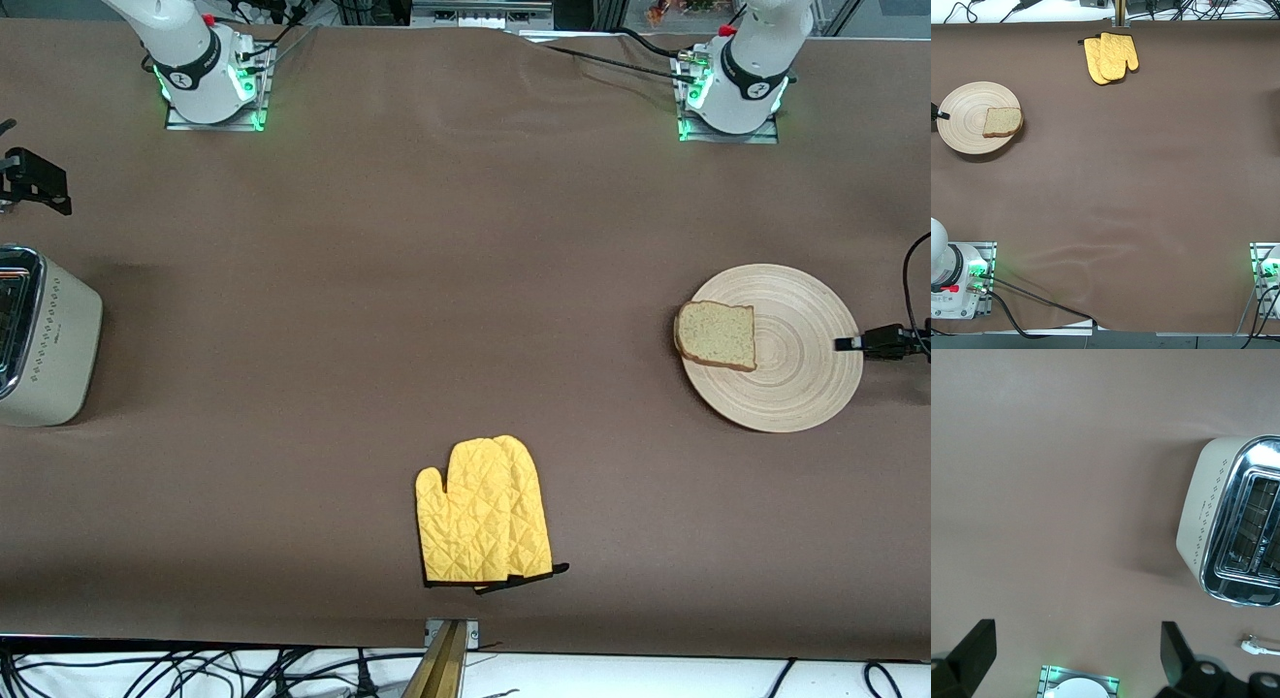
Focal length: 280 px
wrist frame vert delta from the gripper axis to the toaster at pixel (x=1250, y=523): Up: 3 centimetres.
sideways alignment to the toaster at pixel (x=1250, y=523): Right: 24 centimetres.
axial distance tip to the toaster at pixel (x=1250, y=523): 27 centimetres.
